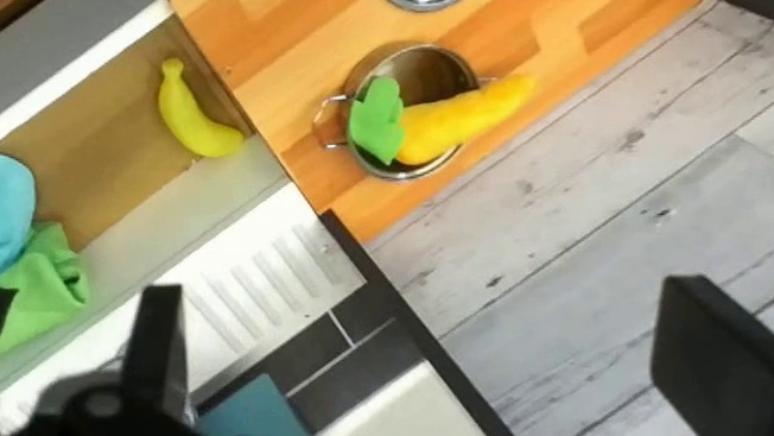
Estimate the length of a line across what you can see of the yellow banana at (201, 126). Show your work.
Real size: about 8.2 cm
Endpoints: (160, 78), (227, 156)
Apparent size = sqrt((227 - 160)^2 + (156 - 78)^2) = 103 px
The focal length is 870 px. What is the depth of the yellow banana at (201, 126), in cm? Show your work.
Depth = focal length * real size / apparent size = 870 * 8.2 / 103 = 69.3 cm
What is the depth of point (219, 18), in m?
0.553
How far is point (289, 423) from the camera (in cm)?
66.2
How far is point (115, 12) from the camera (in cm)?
56.9
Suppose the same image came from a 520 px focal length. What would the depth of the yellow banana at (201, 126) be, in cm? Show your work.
Depth = focal length * real size / apparent size = 520 * 8.2 / 103 = 41.4 cm
